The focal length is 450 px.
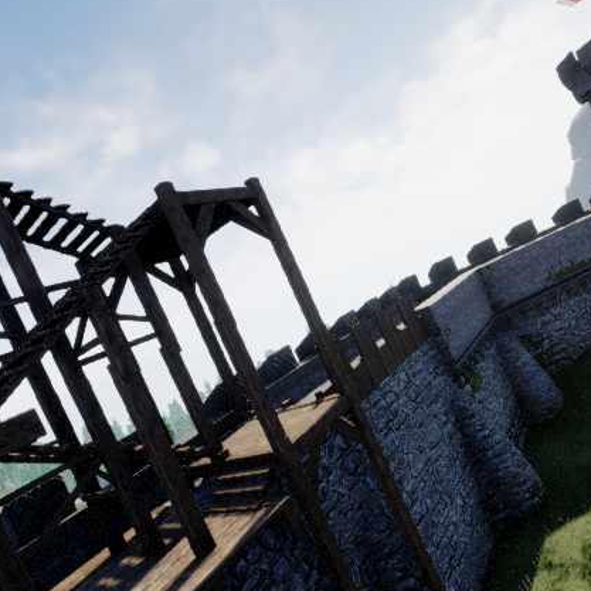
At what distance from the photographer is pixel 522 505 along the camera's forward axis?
17677 mm

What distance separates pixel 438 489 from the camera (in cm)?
1557

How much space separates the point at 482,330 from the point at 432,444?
8987 mm

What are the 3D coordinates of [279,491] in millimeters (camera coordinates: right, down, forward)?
(-378, 4573, 10209)

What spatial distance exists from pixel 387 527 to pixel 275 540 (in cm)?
469

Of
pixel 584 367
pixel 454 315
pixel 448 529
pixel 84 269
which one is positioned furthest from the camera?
pixel 584 367

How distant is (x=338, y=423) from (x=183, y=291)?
247 inches

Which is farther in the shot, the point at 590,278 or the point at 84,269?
the point at 590,278

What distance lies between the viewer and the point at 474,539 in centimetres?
1621

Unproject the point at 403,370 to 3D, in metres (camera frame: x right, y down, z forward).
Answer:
(3.89, 2.81, 16.66)

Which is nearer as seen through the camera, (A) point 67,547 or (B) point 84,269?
(A) point 67,547

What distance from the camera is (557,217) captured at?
106 ft

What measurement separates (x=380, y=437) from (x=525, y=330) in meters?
16.3

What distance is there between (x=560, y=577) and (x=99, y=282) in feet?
50.9

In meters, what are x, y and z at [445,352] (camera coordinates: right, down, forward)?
(6.26, 2.46, 19.34)

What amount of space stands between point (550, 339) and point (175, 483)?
25241mm

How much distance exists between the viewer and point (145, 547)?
842 centimetres

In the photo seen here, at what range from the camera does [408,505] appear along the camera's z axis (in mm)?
13902

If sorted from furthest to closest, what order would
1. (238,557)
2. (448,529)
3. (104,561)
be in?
(448,529), (104,561), (238,557)

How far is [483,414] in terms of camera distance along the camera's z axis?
18.8 meters

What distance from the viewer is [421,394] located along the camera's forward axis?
17.1 m

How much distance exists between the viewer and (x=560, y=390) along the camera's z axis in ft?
82.3

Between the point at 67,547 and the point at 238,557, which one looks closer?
the point at 238,557
